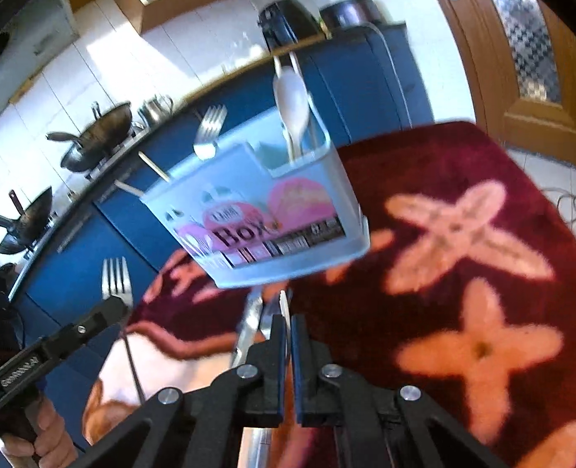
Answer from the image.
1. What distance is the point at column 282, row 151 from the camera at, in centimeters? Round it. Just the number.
23
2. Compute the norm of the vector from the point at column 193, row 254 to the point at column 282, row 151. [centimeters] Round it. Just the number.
14
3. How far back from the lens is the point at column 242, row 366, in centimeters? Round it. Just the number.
8
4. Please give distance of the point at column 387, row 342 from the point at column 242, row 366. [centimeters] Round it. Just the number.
11
